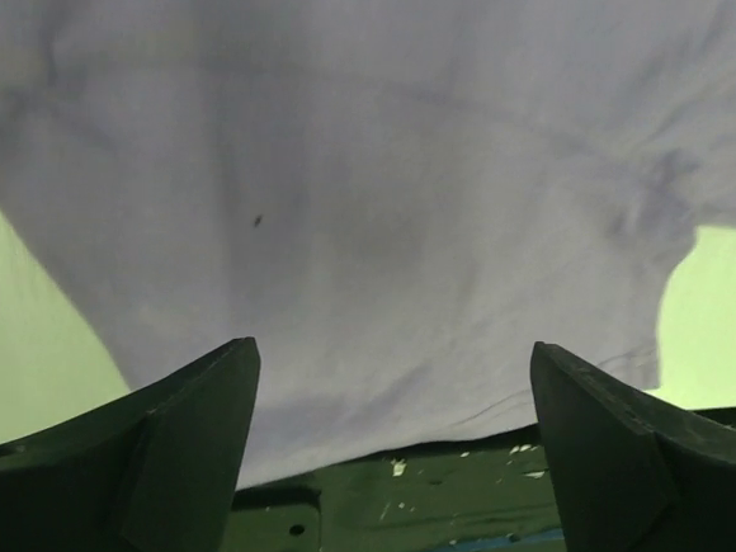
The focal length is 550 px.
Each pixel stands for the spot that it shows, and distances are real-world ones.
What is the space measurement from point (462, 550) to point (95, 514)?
22.7 cm

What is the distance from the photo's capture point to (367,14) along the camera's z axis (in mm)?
151

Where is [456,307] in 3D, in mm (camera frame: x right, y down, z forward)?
(33, 12, 199)

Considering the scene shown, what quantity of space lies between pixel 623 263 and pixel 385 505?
14.4 centimetres

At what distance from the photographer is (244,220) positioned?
0.560 ft

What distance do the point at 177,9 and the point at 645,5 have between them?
0.445 feet

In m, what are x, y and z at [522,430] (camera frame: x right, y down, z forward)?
(0.068, 0.068, 0.235)

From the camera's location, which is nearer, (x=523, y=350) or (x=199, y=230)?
(x=199, y=230)

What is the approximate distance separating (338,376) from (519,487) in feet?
0.37

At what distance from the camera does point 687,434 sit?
3.11 inches

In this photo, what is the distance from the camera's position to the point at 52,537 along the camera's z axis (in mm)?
64

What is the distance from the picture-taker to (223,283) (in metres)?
0.18

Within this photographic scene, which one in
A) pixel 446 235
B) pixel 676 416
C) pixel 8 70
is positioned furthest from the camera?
pixel 446 235

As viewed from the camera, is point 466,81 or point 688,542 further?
point 466,81

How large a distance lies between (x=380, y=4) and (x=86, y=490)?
0.14 meters

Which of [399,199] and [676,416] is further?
[399,199]

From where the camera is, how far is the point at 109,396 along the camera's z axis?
192 mm

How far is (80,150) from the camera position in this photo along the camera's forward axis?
0.15m

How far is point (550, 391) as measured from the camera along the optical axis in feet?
0.42

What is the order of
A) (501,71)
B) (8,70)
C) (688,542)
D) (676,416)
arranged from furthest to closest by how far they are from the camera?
(501,71)
(8,70)
(676,416)
(688,542)

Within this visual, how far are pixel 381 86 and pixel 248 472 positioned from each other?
153mm

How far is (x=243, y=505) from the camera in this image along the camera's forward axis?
8.69 inches

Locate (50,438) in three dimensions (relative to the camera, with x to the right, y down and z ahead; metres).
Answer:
(-0.047, 0.024, 0.084)
